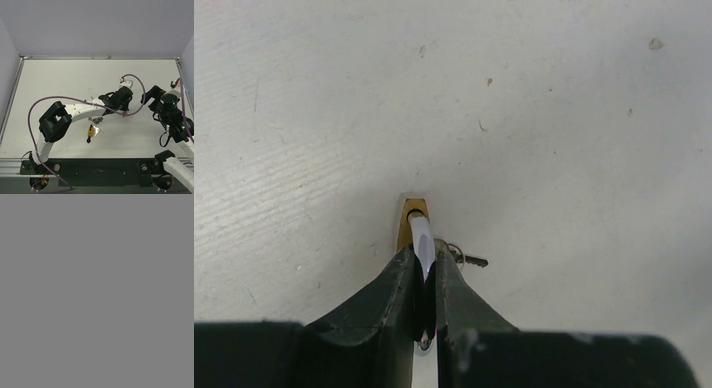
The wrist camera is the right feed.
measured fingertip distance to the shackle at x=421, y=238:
1.6 centimeters
